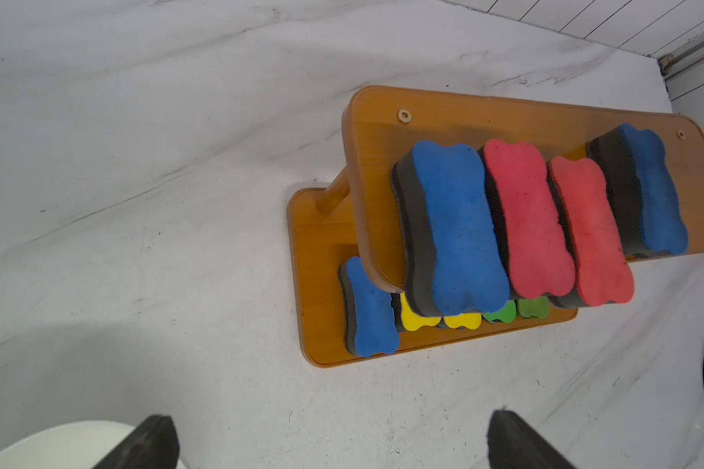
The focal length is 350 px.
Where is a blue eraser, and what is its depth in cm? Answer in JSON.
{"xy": [372, 333], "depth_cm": 26.2}
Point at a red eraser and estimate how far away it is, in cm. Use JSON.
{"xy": [605, 283], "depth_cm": 16.6}
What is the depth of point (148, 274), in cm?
25.2
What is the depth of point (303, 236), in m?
0.288
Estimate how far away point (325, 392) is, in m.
0.271
